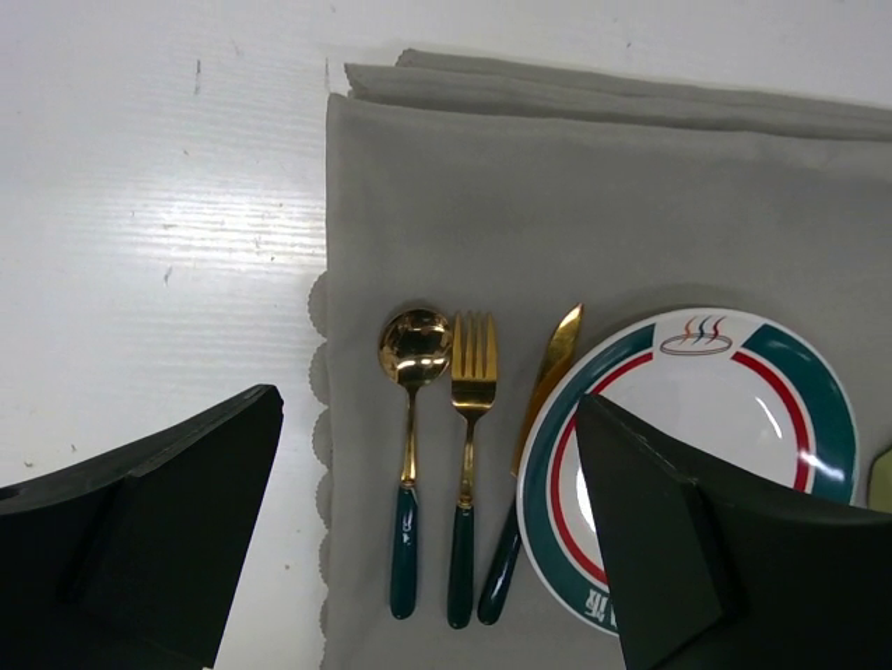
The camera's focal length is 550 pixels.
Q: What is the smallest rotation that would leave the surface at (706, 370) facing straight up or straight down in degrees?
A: approximately 13 deg
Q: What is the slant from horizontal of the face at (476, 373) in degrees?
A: approximately 17 deg
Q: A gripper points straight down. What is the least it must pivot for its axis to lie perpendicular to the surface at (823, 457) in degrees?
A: approximately 25 deg
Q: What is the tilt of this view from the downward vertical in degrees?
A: approximately 10 deg
